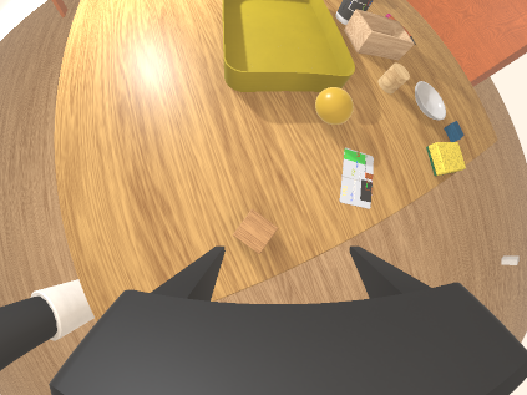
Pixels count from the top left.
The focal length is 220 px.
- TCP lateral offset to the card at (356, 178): 11.4 centimetres right.
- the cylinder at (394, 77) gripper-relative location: 20.7 centimetres right, then 20.7 centimetres up, then 22.4 centimetres forward.
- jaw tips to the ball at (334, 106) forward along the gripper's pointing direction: 15.6 centimetres.
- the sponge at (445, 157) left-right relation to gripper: Right.
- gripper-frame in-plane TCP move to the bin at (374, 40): 18.6 centimetres right, then 29.5 centimetres up.
